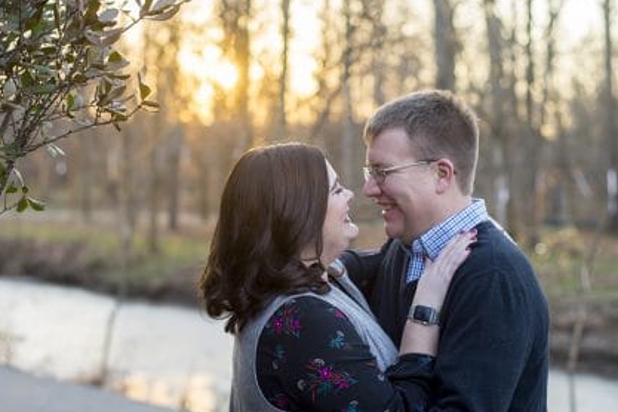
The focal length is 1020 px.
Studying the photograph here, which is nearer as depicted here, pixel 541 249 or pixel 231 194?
pixel 231 194

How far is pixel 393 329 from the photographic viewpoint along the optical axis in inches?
109

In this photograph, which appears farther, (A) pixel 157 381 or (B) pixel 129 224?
(B) pixel 129 224

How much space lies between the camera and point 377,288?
3009mm

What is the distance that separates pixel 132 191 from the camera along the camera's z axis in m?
17.1

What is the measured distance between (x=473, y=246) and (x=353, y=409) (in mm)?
542

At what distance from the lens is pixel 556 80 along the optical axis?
33.6 m

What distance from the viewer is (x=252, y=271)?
2.42 meters

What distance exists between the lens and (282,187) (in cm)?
243

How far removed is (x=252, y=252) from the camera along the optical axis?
2434mm

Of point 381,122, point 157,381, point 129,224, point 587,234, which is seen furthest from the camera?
point 587,234

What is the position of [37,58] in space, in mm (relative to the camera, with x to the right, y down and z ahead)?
(-782, -425, 2943)

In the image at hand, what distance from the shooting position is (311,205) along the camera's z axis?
96.1 inches

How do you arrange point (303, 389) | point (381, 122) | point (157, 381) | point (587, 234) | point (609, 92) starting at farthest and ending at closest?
1. point (587, 234)
2. point (609, 92)
3. point (157, 381)
4. point (381, 122)
5. point (303, 389)

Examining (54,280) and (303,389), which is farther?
(54,280)

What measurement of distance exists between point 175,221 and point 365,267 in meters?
34.1

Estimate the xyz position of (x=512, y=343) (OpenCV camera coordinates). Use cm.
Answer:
(47, 32, 237)

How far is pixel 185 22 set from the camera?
49.1 ft

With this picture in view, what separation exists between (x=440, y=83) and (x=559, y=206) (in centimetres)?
2660

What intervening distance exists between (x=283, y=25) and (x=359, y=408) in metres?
7.75

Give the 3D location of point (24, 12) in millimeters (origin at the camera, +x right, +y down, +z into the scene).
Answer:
(-781, -531, 2804)

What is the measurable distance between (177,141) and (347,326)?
103ft

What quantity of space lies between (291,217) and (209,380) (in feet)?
31.5
